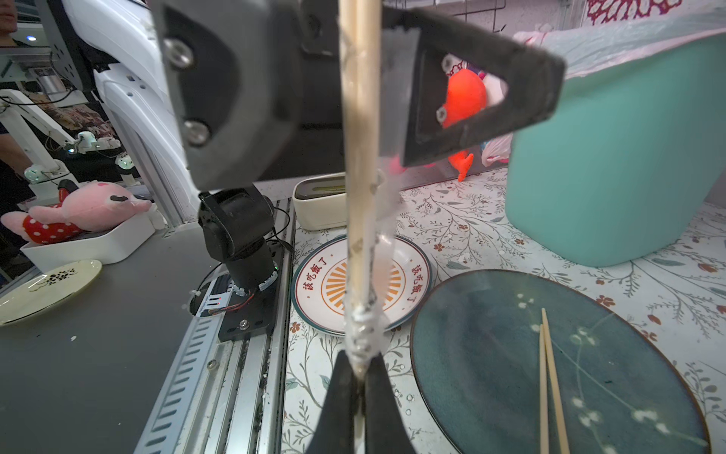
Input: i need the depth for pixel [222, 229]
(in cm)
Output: 31.7 cm
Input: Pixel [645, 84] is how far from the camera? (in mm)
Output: 235 mm
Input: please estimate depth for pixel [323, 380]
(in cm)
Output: 27.0 cm
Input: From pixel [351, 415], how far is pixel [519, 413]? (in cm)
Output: 22.6 cm
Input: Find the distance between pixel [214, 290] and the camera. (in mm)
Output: 409 mm
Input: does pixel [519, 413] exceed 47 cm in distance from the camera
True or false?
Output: False
